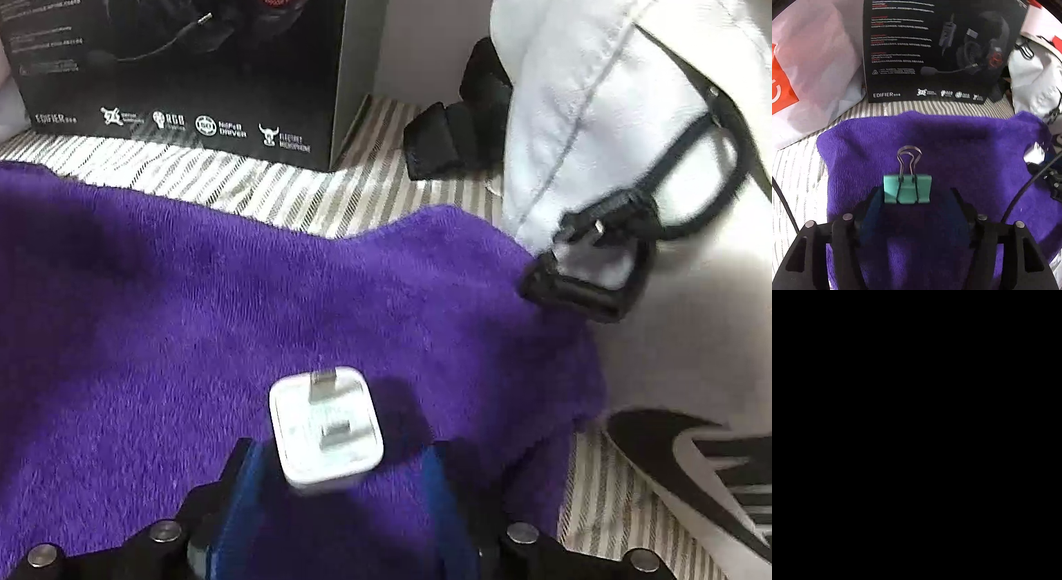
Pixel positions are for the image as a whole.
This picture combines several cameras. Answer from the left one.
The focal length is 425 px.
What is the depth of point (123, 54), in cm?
14.8
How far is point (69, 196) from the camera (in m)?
0.131
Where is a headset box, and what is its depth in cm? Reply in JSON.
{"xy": [170, 10], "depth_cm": 12.6}
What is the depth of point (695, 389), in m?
0.083
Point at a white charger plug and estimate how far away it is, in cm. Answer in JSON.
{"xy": [325, 433], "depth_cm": 10.3}
